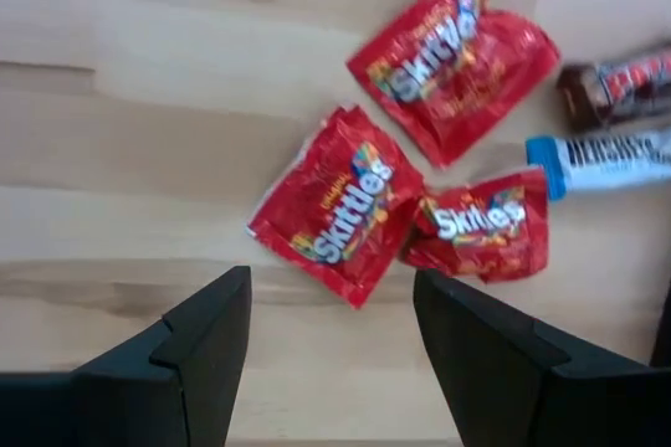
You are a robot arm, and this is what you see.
Annotating this image, I draw a line starting at the blue-and-white bar at column 613, row 157 and ending at the gripper. Does it head left or right?

Left.

The brown bar at column 639, row 81 would fall on which page of a book spread, left or right, if the image is printed as-is?

Right.

Would the brown bar at column 639, row 81 be cut away before the middle if you cropped the photo bit by bit from its left side?

No.

